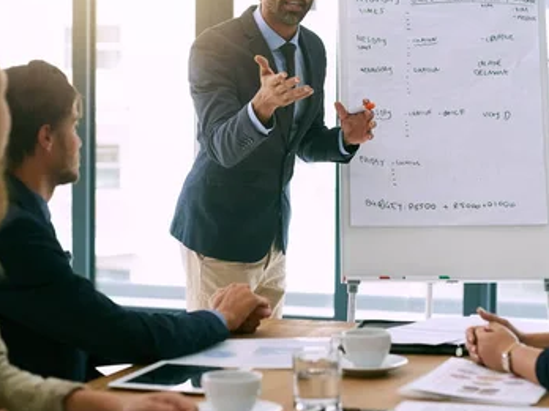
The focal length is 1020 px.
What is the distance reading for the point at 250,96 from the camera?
10.6 feet

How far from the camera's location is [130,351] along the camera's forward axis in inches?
71.5

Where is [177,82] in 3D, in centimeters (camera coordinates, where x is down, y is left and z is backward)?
(-60, 47, -497)

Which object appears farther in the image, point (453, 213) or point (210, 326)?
point (453, 213)

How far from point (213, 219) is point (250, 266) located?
0.19m

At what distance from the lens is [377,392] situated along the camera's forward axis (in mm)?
1624

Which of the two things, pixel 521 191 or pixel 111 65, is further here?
pixel 111 65

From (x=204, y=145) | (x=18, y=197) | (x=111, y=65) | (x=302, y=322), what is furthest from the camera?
(x=111, y=65)

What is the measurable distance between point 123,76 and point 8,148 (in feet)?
10.6

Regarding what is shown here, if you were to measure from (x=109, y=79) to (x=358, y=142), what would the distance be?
2.27 metres

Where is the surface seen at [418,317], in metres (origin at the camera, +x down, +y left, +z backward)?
(0.51, -0.66, -4.66)

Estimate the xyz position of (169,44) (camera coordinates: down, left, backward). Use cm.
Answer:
(-78, 51, -497)

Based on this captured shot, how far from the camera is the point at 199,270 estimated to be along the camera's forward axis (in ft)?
10.8

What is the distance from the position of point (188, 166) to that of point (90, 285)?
10.5 feet

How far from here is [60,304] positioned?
69.1 inches

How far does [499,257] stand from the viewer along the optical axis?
3.53 metres

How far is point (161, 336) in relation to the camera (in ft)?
6.03

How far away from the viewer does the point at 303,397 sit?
1481 millimetres

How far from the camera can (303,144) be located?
3313 millimetres

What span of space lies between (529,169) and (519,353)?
6.14 feet

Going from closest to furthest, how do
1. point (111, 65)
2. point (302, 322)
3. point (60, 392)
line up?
point (60, 392) < point (302, 322) < point (111, 65)

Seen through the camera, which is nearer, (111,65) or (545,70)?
(545,70)

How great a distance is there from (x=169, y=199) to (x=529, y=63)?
82.3 inches
